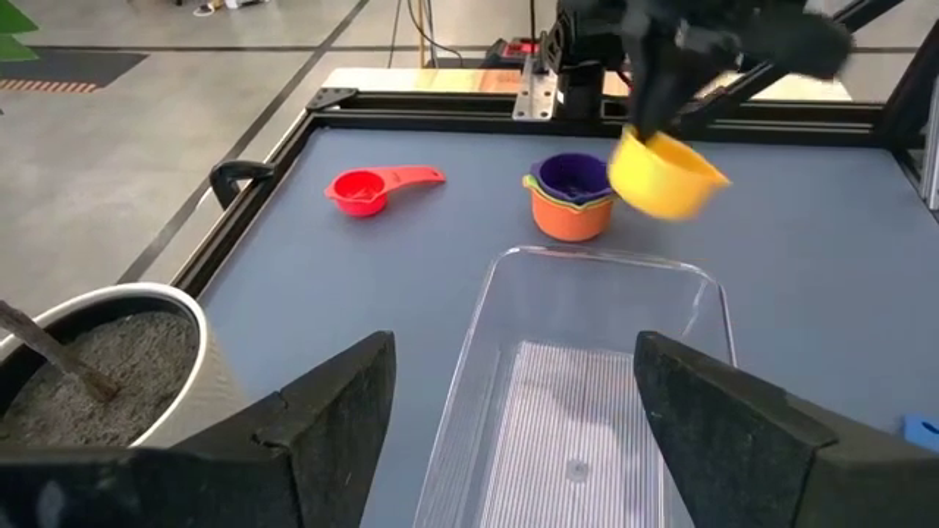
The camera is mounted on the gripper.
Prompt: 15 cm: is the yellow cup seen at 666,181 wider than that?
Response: No.

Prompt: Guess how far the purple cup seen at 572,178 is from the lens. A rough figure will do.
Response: 47 cm.

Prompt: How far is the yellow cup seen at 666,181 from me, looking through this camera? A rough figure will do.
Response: 30 cm.

